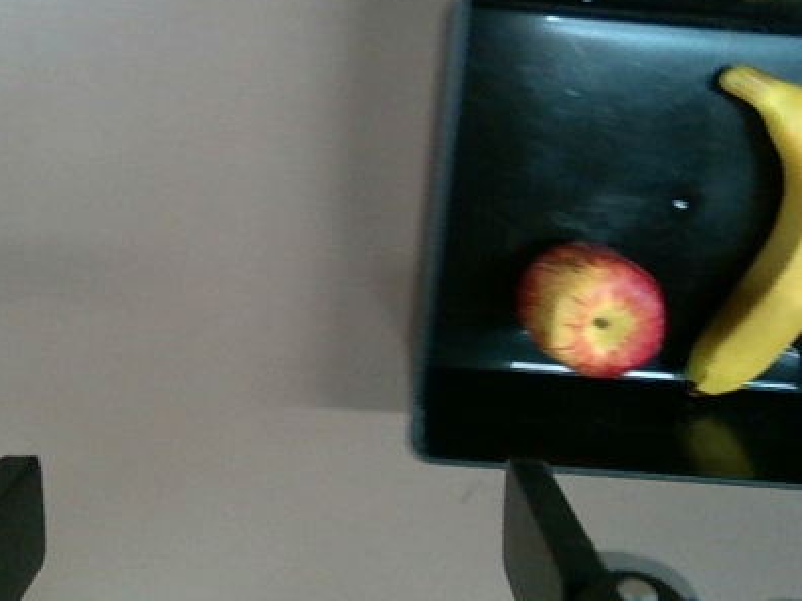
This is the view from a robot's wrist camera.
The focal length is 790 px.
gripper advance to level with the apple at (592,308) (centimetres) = 24.6
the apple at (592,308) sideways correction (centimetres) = 15.1 right
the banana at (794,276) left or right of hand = right
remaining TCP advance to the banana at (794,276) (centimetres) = 27.1
